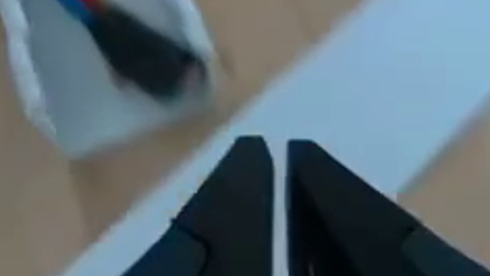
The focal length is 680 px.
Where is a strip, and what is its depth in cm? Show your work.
Pixel: (416, 63)
Edge pixels: (347, 19), (454, 137)
Size in pixels = √((454 - 347)² + (137 - 19)²) = 159 px
True size ≈ 5.6 cm
Distance = focal length × true size / size in pixels = 680 × 5.6 / 159 = 23.9 cm
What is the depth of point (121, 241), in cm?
21.7
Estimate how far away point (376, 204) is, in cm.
8.0
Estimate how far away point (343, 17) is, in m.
0.25
